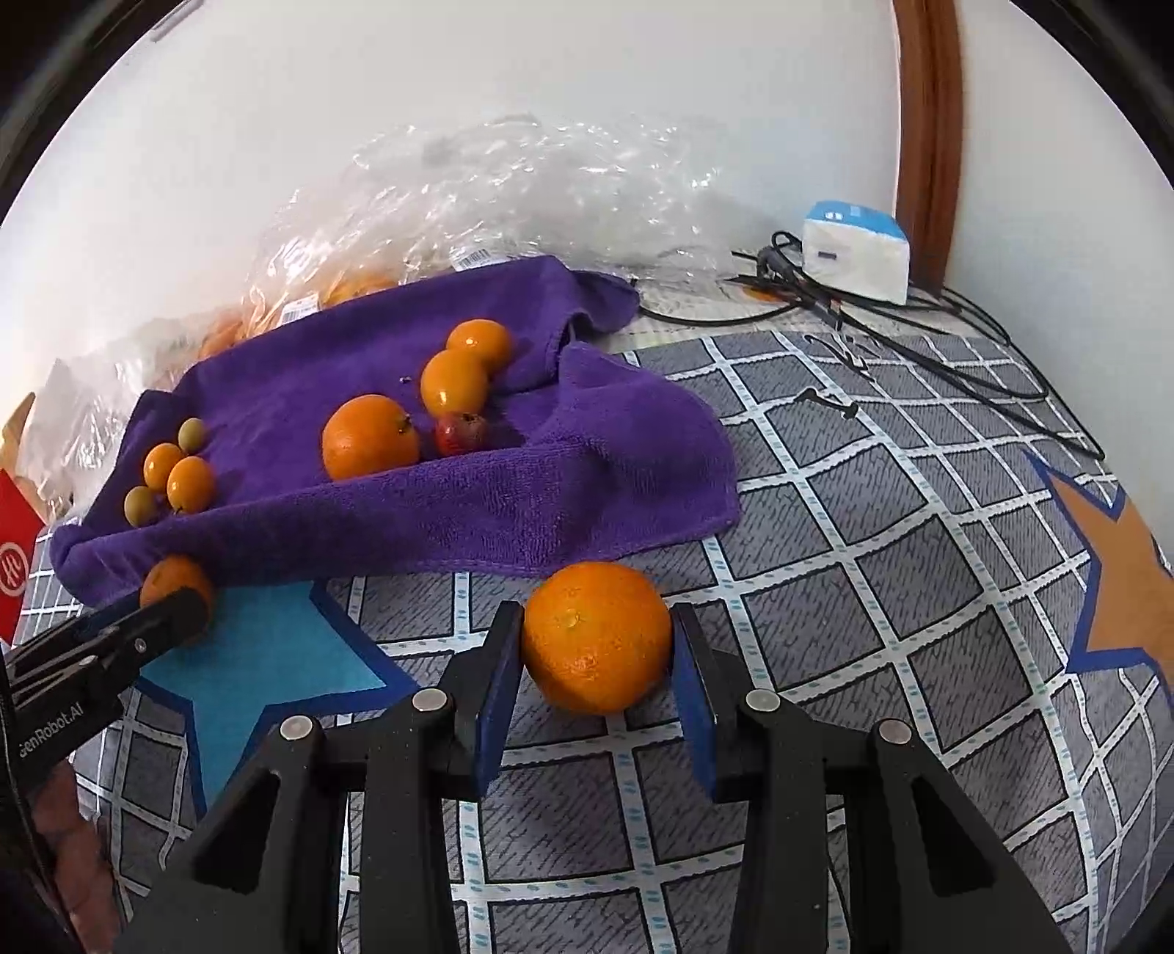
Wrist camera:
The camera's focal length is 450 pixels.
Pushing the small red fruit at (458, 432) to the orange at (596, 630) moves it, in depth from the camera, closer
Left/right direction to push the light-blue felt star to the purple towel at (605, 461): right.
Toward the light-blue felt star, the small red fruit at (458, 432) must move in the image in this vertical direction: down.
The side of the image the orange at (596, 630) must move toward to reach the light-blue felt star is the left.
The way the light-blue felt star must go, vertically in the frame, to land at the purple towel at (605, 461) is up.
The vertical direction in the picture that takes the purple towel at (605, 461) to the orange at (596, 630) is down.
